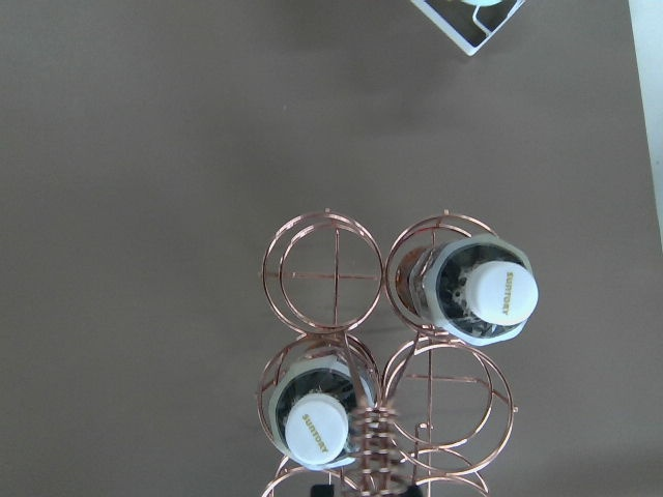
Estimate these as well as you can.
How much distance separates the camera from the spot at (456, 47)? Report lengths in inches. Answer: It's 19.7 inches away.
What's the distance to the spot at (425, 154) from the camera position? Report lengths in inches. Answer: 19.7 inches or so.
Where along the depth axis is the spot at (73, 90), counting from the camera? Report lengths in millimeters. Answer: Its depth is about 486 millimeters.
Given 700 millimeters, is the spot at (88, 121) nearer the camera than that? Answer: Yes
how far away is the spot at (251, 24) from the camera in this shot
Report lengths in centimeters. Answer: Somewhere near 49.3 centimeters.
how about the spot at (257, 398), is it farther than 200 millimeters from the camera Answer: Yes
